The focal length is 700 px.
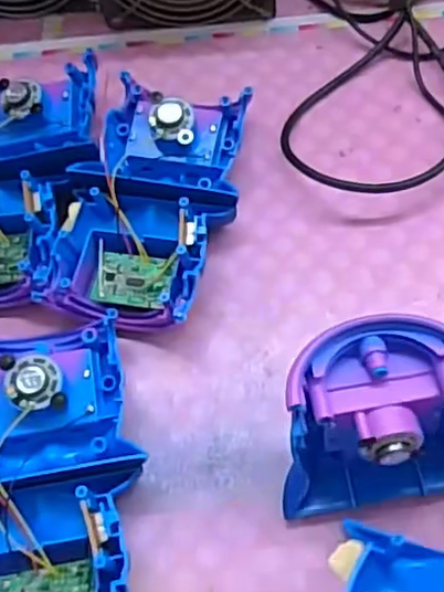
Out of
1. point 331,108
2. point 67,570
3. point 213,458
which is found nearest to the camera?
point 67,570

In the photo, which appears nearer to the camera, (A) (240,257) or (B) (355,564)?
(B) (355,564)

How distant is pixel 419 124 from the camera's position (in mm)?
430

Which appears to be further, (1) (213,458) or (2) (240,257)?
(2) (240,257)

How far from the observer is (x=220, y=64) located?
475 millimetres

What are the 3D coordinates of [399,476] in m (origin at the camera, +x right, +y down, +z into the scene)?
(0.084, 0.086, 0.329)

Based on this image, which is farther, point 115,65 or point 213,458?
point 115,65

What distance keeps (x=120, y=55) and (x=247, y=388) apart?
0.849ft

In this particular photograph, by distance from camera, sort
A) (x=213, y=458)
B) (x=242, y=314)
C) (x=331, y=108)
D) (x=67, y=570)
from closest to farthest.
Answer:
(x=67, y=570), (x=213, y=458), (x=242, y=314), (x=331, y=108)

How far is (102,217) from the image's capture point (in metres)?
0.40

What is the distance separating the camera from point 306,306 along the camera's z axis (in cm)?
38.5

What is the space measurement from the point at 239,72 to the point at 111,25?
0.330ft

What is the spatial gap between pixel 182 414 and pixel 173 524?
2.15 inches

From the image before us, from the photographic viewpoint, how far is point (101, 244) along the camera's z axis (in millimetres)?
392

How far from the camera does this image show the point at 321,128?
0.44 m

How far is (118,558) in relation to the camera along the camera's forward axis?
1.016 feet

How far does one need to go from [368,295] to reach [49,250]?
0.18 meters

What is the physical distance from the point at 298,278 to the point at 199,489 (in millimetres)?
128

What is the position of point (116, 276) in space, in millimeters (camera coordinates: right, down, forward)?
(-57, -11, 383)

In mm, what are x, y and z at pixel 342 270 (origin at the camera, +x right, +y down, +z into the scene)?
(69, -15, 394)

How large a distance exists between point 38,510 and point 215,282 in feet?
0.50

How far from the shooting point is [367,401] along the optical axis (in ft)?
0.96

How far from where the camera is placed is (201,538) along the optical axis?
1.100 feet
